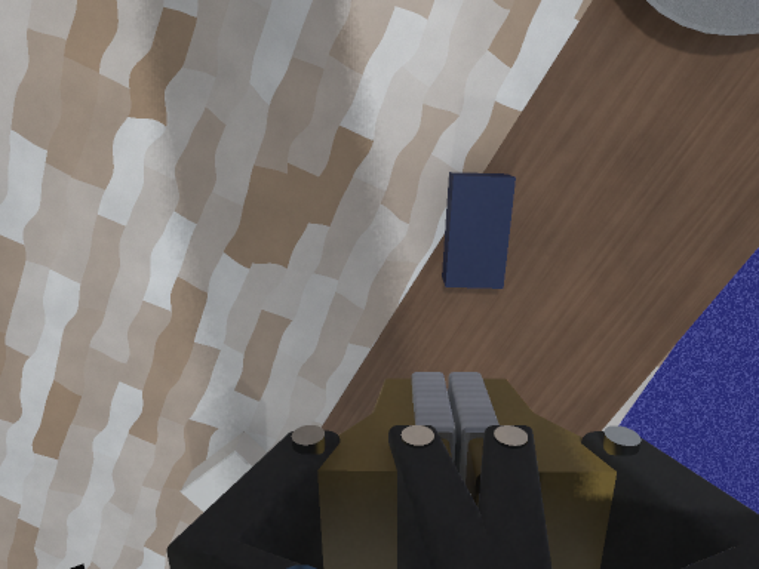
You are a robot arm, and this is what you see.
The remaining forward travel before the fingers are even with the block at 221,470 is 243 mm.
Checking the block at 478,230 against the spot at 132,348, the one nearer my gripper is the block at 478,230.
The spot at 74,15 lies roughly 367 mm from the fingertips.
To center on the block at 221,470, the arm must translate left.
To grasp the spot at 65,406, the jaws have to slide left.
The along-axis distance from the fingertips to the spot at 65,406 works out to 271 mm.
